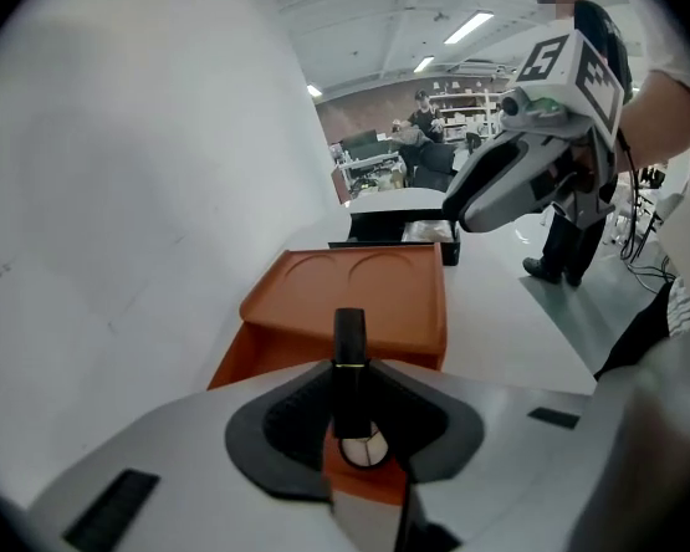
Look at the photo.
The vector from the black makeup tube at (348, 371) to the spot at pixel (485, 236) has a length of 0.361 metres.
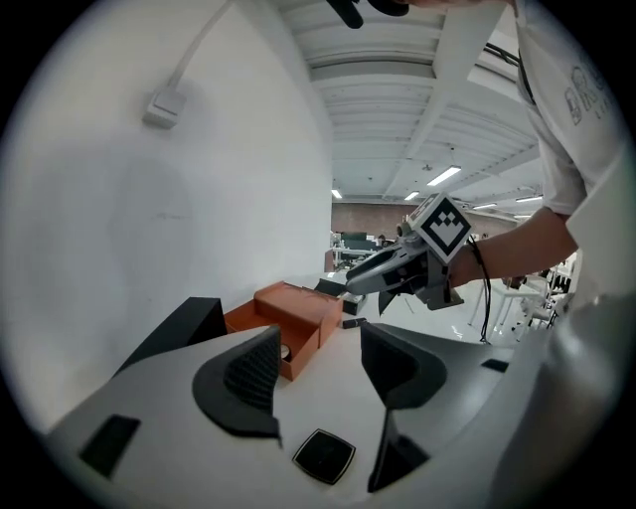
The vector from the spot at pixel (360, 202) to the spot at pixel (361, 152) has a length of 2.471 metres.
